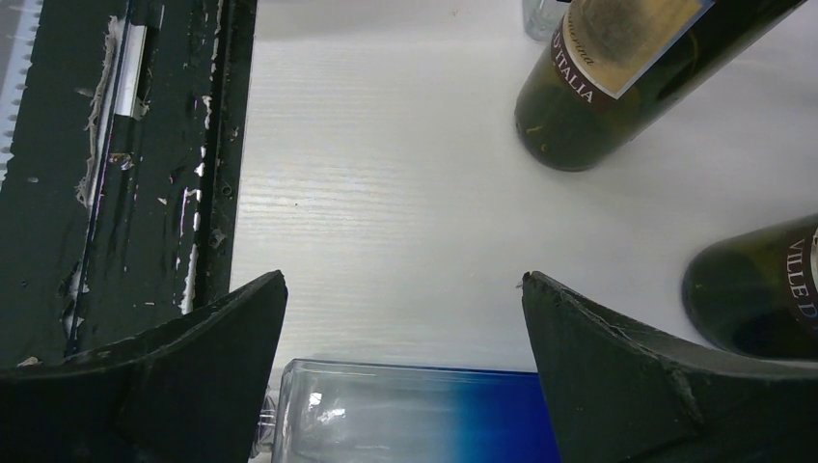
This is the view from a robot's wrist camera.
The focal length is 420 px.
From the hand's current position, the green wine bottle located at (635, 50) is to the right.
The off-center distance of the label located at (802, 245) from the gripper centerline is 19 cm to the right.
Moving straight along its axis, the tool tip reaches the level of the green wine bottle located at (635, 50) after 9 cm.
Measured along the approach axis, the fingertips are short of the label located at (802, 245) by 4 cm.
